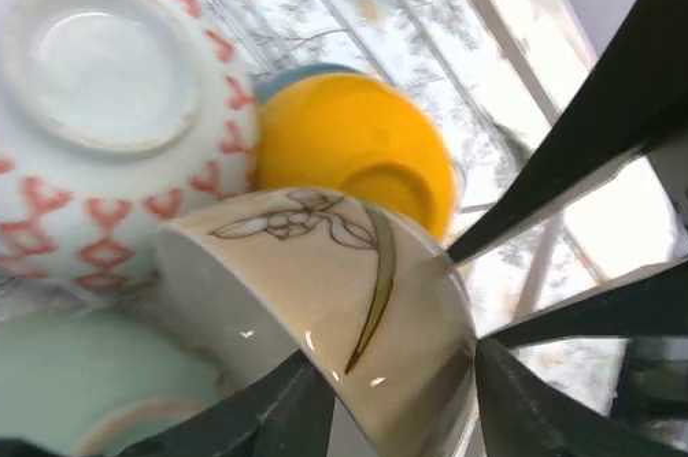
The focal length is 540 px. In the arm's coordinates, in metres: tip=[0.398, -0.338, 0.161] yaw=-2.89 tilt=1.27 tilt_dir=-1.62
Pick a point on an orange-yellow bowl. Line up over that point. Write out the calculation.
Orange-yellow bowl: at (340, 132)
Where the gripper would land: (405, 348)
Gap right in the picture ≈ 0.014 m (as if seen from straight overhead; perspective puts the point's pixel left of the landing spot)
Gap up in the picture ≈ 0.099 m
Picture right, in the arm's axes = (cos(yaw), sin(yaw)) = (cos(-2.89), sin(-2.89)) = (-0.969, -0.249)
Picture up, in the arm's axes = (-sin(yaw), cos(yaw)) = (0.249, -0.969)
Move = gap right × picture right + gap up × picture up = 0.014 × (-0.969, -0.249) + 0.099 × (0.249, -0.969) = (0.011, -0.099) m
New position = tip + move = (0.398, -0.338) + (0.011, -0.099) = (0.409, -0.437) m
Distance to move = √(0.011² + (-0.099)²) = 0.100 m
Lined up before moving (within 0.02 m)? 0.100 ≥ 0.02, so no
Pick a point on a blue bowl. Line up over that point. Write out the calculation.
Blue bowl: at (270, 86)
Where the gripper would land: (405, 348)
Gap right in the picture ≈ 0.009 m (as if seen from straight overhead; perspective puts the point's pixel left of the landing spot)
Gap up in the picture ≈ 0.146 m
Picture right, in the arm's axes = (cos(yaw), sin(yaw)) = (cos(-2.89), sin(-2.89)) = (-0.969, -0.249)
Picture up, in the arm's axes = (-sin(yaw), cos(yaw)) = (0.249, -0.969)
Move = gap right × picture right + gap up × picture up = 0.009 × (-0.969, -0.249) + 0.146 × (0.249, -0.969) = (0.028, -0.144) m
New position = tip + move = (0.398, -0.338) + (0.028, -0.144) = (0.426, -0.482) m
Distance to move = √(0.028² + (-0.144)²) = 0.147 m
Lined up before moving (within 0.02 m)? 0.147 ≥ 0.02, so no
